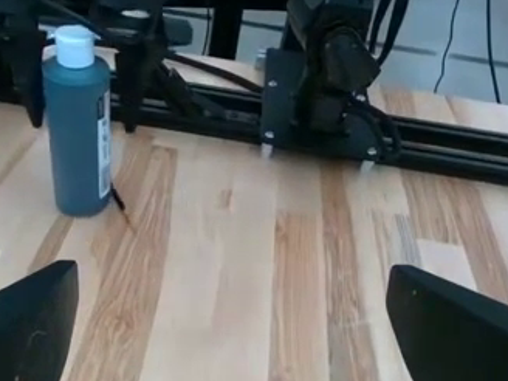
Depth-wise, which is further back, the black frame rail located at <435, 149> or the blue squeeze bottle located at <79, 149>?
black frame rail
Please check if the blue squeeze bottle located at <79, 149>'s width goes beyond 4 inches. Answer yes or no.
No
